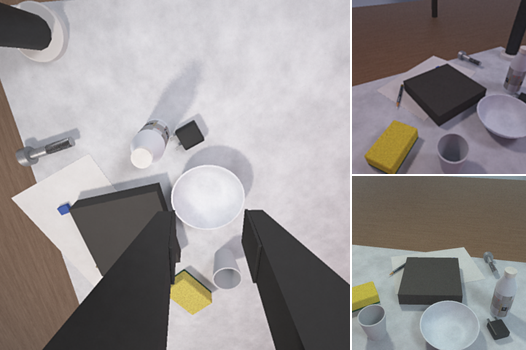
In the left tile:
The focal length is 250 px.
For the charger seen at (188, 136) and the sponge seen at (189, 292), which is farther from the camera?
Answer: the sponge
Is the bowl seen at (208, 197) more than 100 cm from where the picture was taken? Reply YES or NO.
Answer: NO
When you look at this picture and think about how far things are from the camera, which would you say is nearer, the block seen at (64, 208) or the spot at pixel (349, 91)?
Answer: the spot at pixel (349, 91)
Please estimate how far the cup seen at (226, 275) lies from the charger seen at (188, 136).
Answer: roughly 34.8 cm
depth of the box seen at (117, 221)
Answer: roughly 54.0 cm
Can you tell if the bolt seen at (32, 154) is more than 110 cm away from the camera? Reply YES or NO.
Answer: NO
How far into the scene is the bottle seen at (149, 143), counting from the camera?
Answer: roughly 37.2 cm
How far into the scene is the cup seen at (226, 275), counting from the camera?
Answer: roughly 58.5 cm
